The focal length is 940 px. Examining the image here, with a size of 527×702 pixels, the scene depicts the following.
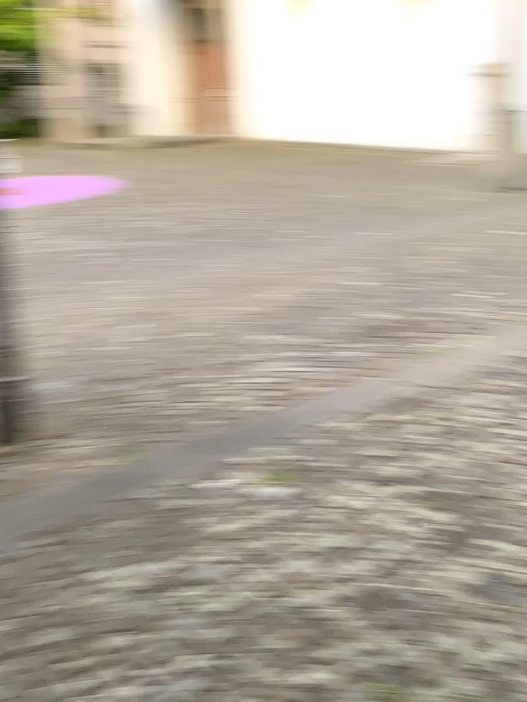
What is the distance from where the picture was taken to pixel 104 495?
12.1 feet

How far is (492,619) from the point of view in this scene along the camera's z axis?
2597 millimetres

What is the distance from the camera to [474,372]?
4.73 m

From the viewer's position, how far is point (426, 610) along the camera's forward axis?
268 centimetres

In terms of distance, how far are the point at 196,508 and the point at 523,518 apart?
1.17m

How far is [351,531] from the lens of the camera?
3.20 m

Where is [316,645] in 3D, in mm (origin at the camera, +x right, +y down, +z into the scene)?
(144, 798, 2568)

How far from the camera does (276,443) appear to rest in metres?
4.10

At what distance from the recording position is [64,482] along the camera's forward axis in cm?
387

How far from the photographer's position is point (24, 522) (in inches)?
138

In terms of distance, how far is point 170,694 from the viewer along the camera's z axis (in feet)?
7.97

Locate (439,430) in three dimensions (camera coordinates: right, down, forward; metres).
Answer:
(0.76, 0.34, 4.04)

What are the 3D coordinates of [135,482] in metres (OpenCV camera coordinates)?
(-0.51, 0.52, 3.80)
